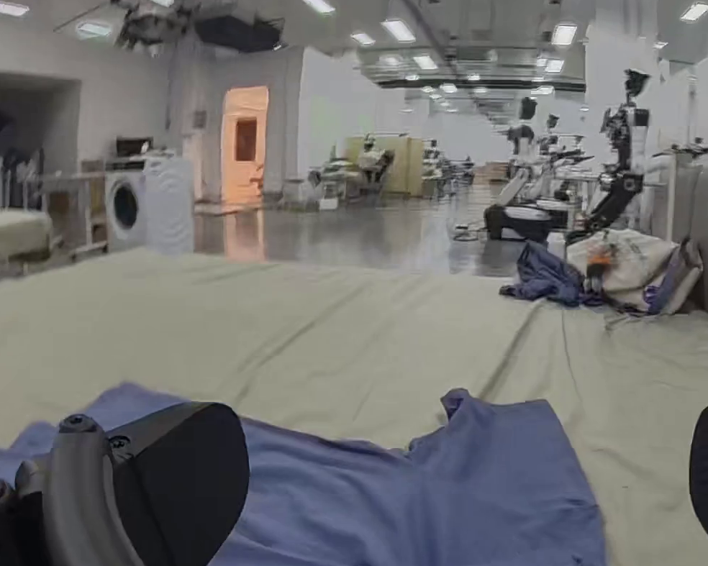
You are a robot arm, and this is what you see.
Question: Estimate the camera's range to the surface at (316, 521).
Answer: Maybe 36.3 centimetres.

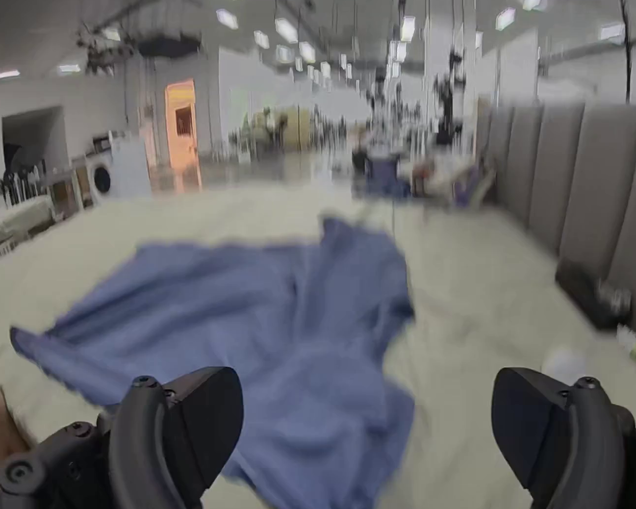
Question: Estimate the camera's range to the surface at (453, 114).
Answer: Maybe 209.6 centimetres.

